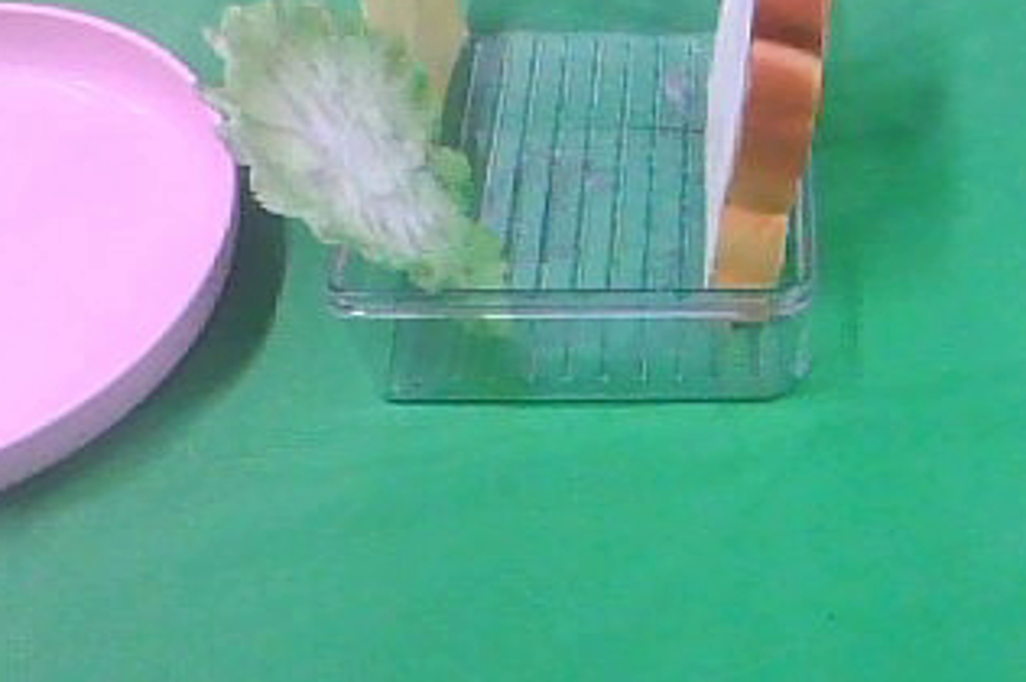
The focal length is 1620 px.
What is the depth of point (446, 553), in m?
0.428
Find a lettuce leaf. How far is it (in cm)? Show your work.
Location: (323, 102)
Edge pixels: (269, 1), (414, 281)
Apparent size = sqrt((414 - 269)**2 + (281 - 1)**2) = 315 px
True size ~ 8.9 cm
Depth = focal length * true size / apparent size = 1620 * 8.9 / 315 = 45.8 cm
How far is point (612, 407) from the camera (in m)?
0.459
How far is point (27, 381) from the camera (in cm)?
46.3
